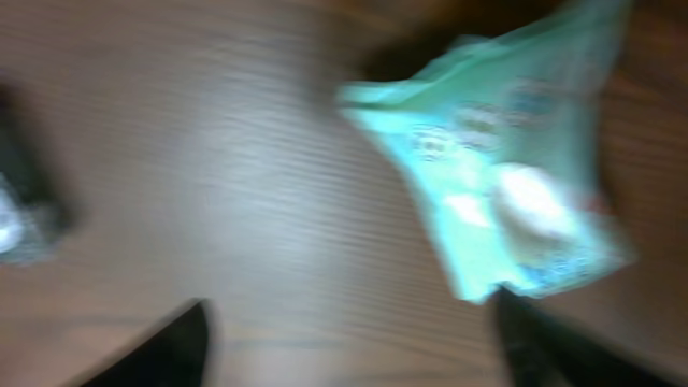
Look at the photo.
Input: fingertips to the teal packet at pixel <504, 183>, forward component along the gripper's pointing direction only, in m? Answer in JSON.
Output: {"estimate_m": 0.041}
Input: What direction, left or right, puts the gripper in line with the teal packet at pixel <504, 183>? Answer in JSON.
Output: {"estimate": "right"}
